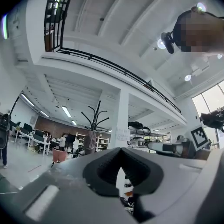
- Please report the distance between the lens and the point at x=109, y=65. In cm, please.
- Estimated at 192.6 cm.
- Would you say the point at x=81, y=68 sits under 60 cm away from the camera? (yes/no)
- No
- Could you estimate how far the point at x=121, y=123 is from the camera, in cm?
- I'd estimate 111.9 cm.
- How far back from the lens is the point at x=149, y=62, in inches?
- That's 115.4 in.
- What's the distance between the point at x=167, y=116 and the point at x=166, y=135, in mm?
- Somewhere around 885 mm.
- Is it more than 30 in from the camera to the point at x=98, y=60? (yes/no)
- Yes
